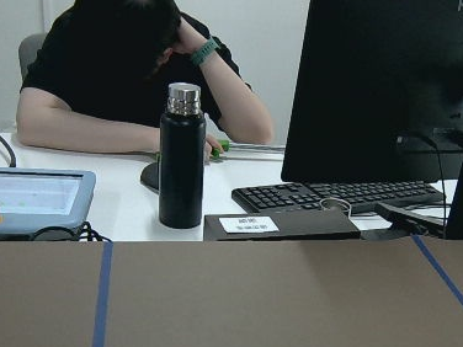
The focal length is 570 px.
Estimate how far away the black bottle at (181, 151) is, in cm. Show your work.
Real size: about 23.1 cm
Edge pixels: (179, 228), (184, 84)
Apparent size = sqrt((184 - 179)^2 + (228 - 84)^2) = 144 px
Depth = focal length * real size / apparent size = 570 * 23.1 / 144 = 91.4 cm
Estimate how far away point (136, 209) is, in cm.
98.1
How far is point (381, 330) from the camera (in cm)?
59.0
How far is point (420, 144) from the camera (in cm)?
87.8
